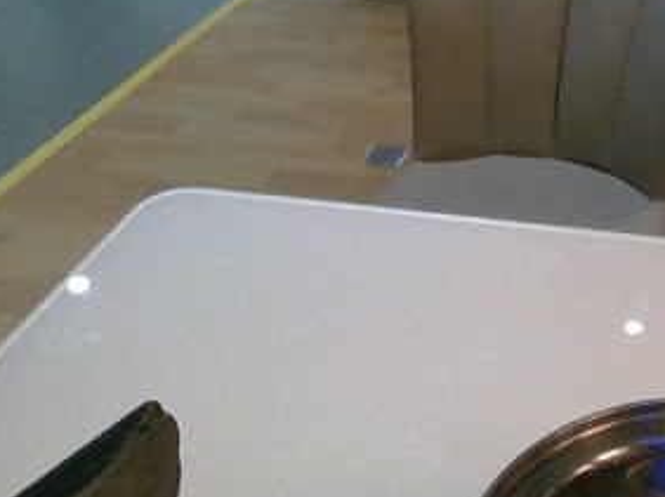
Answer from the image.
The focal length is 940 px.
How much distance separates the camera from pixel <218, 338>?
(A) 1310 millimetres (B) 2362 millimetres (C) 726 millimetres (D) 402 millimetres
(C)
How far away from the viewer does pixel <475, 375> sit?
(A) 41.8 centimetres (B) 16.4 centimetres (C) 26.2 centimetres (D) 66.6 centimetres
(D)
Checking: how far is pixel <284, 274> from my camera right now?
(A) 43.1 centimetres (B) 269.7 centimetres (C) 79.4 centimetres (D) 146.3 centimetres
(C)
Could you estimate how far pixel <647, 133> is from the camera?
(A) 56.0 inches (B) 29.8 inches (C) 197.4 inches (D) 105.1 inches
(A)
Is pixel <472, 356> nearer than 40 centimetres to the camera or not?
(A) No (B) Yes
(A)
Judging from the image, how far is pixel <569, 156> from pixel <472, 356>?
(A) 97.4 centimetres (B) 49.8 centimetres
(A)
